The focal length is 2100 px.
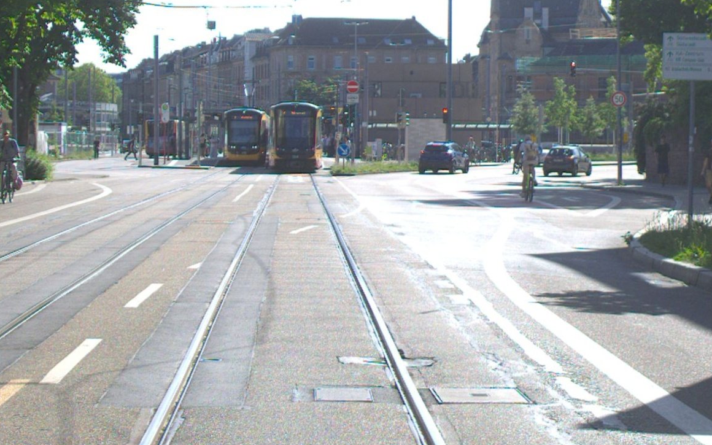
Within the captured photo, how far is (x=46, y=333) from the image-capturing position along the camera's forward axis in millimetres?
17151

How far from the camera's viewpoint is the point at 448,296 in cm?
2108

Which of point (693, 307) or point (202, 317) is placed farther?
point (693, 307)

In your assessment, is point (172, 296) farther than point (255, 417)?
Yes

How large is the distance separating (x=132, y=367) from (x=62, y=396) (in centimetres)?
180

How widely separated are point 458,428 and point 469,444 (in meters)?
0.64

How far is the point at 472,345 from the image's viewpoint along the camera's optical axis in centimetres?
1638

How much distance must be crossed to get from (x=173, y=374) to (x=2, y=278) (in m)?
9.75

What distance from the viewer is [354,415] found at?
12.1 m

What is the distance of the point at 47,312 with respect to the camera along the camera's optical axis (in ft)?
62.6

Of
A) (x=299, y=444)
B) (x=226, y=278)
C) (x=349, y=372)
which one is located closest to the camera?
(x=299, y=444)

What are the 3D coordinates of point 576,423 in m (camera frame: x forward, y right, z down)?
(11.79, 1.23, 1.12)

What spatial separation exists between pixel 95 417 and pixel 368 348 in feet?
14.5

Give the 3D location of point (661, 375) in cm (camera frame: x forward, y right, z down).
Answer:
(1473, 214, 106)

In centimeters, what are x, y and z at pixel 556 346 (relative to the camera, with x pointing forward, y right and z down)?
(1647, 157, 96)

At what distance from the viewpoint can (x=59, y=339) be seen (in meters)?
16.7

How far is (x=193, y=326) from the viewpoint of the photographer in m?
17.6

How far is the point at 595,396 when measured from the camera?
526 inches

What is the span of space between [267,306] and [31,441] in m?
8.96

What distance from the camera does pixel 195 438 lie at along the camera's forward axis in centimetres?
1107

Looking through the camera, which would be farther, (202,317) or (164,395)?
(202,317)

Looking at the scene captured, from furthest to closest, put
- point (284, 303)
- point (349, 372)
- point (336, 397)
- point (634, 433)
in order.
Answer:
1. point (284, 303)
2. point (349, 372)
3. point (336, 397)
4. point (634, 433)

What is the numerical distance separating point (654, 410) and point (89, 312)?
7.65 m
